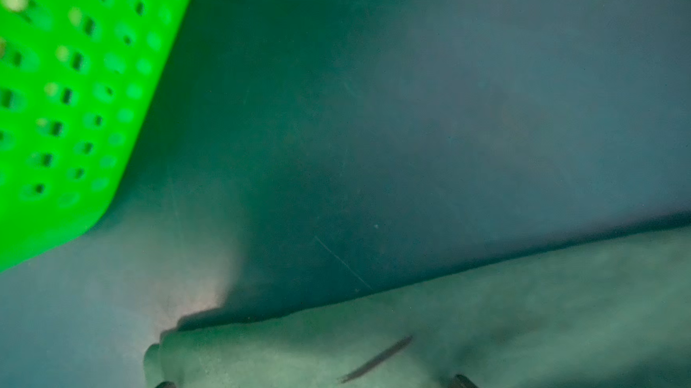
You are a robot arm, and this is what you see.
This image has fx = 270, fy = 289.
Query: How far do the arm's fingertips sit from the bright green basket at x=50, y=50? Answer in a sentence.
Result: From the fingertips, the distance to the bright green basket at x=50, y=50 comes to 11.2 cm.
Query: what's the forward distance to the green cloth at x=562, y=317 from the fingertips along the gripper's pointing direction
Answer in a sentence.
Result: Only counting the approach direction, the green cloth at x=562, y=317 is forward of the fingertip plane by 1.4 cm.
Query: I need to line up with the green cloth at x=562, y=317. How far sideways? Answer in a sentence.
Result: The arm's lateral step to align the jaws with the green cloth at x=562, y=317 is 9.9 cm to the right.
